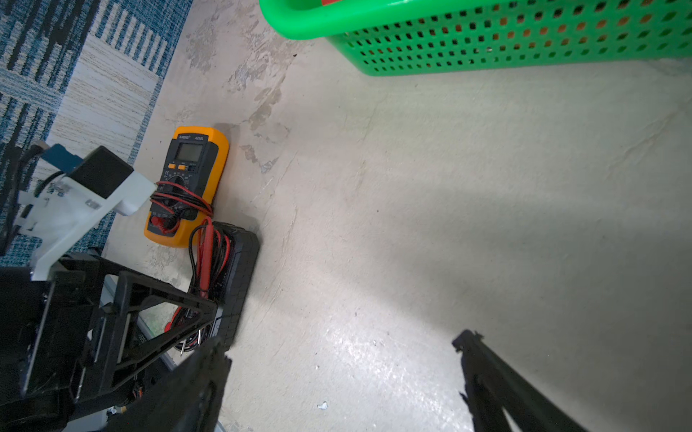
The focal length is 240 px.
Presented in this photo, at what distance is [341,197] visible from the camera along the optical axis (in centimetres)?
22.5

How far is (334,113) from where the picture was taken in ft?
0.811

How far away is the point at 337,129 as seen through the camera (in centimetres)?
24.2

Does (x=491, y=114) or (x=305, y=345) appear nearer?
(x=491, y=114)

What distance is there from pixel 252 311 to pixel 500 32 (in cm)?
29.0

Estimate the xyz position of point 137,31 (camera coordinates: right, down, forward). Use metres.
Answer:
(-0.401, -0.333, 0.475)

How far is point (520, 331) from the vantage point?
0.476 feet

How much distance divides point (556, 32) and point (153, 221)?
1.265 ft

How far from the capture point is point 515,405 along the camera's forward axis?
68 millimetres

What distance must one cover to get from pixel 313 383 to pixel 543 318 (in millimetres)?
172

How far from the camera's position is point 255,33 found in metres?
0.347

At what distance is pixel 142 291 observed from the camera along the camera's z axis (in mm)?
161

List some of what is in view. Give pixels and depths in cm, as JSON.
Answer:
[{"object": "orange multimeter", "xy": [219, 157], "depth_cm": 30.6}]

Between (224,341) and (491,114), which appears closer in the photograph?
(491,114)

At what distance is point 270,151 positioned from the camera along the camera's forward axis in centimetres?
28.4

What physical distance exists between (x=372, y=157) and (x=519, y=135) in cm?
10.7

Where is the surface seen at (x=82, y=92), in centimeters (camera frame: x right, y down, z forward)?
(-46.9, -20.5, 43.8)

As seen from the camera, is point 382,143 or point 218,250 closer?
point 382,143
